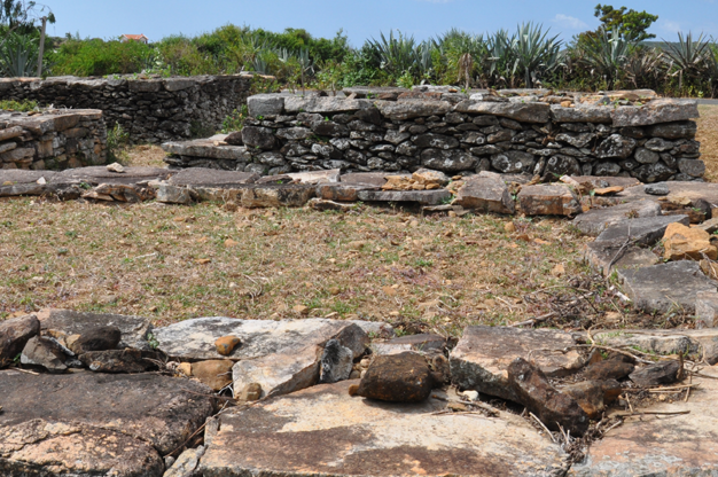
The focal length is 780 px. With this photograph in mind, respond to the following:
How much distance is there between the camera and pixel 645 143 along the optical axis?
7.40 m

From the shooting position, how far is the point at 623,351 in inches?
109

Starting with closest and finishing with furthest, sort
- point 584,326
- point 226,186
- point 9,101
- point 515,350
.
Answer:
1. point 515,350
2. point 584,326
3. point 226,186
4. point 9,101

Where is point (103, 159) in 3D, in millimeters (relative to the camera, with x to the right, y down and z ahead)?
(-3514, -1089, 10999)

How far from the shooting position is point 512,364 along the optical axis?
2.52m

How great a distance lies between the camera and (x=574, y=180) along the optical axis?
6900mm

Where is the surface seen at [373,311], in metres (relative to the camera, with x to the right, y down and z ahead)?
(0.07, 0.36, 3.81)

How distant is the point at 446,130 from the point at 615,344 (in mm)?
5132

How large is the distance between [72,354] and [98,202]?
407 centimetres

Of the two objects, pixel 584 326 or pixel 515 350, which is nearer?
pixel 515 350

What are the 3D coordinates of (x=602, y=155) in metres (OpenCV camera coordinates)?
(2.37, -0.81, 7.44)

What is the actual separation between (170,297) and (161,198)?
2791 mm

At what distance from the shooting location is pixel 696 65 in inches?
598

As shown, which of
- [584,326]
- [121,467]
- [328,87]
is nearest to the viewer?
[121,467]

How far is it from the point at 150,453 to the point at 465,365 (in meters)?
1.03

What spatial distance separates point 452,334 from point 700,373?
109 centimetres

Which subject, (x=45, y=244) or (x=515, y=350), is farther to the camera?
(x=45, y=244)

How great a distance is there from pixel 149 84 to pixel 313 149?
21.4 feet

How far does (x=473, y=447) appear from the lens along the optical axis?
2.22 meters

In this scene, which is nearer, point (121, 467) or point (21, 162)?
point (121, 467)

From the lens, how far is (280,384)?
267cm

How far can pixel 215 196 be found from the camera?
6681 millimetres

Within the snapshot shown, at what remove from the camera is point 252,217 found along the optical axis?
6.08 meters
